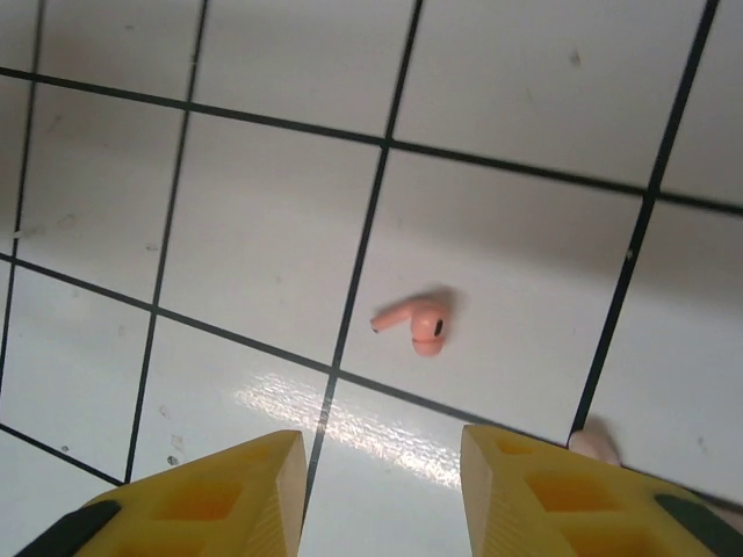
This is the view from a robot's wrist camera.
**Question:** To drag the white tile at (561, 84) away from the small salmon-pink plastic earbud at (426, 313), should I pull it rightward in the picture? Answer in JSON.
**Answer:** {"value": "yes"}

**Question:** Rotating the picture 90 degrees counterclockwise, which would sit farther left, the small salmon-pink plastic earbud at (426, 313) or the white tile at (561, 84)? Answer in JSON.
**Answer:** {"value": "the white tile"}

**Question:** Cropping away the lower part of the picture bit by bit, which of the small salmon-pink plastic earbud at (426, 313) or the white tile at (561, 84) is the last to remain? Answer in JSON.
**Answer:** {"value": "the white tile"}

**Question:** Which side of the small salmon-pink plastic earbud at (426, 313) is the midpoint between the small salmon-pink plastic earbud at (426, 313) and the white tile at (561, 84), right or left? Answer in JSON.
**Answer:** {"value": "right"}

